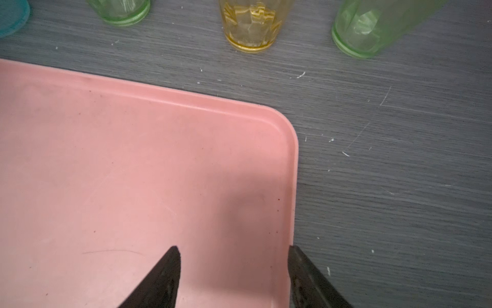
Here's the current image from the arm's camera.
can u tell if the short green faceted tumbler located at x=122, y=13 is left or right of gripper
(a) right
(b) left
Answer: (b)
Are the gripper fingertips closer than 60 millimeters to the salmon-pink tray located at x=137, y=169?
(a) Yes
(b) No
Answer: (b)
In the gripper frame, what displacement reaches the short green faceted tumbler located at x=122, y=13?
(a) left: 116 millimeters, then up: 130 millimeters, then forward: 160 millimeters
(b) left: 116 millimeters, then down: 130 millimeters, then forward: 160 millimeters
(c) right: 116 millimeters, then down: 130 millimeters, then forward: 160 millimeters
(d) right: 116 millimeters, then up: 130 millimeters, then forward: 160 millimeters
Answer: (a)
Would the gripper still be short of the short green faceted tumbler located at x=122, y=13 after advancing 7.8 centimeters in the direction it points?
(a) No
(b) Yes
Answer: (b)
